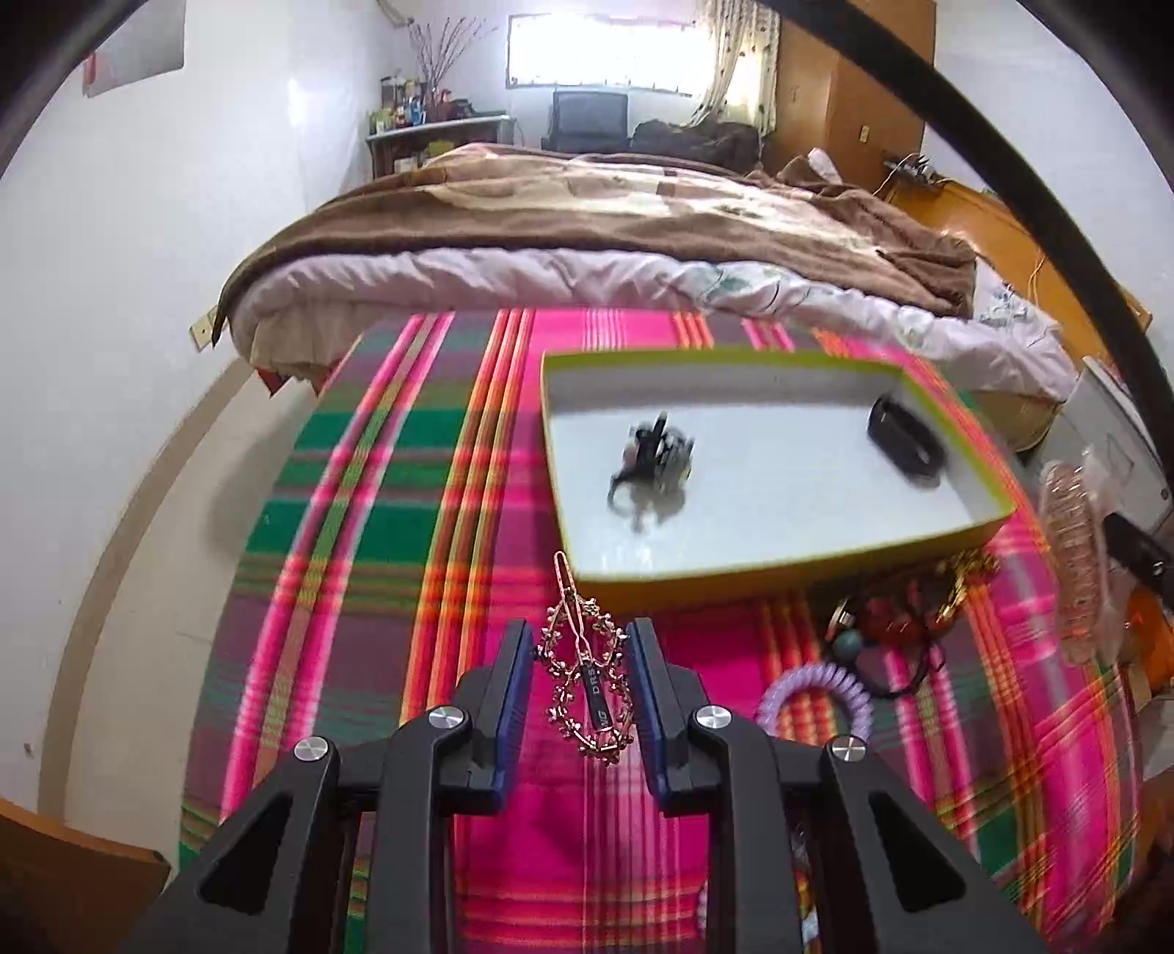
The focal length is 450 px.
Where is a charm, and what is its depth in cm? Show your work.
Position in the image: (658, 455)
Edge pixels: (625, 451), (687, 477)
Size in pixels = sqrt((687 - 625)^2 + (477 - 451)^2) = 67 px
Actual size ≈ 3.2 cm
Distance from the camera = focal length * actual size / size in pixels = 450 * 3.2 / 67 = 21.5 cm
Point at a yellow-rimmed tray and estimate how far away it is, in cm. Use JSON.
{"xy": [789, 498], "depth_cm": 22.3}
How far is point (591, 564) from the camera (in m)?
0.195
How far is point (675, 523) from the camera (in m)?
0.210
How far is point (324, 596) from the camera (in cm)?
17.8
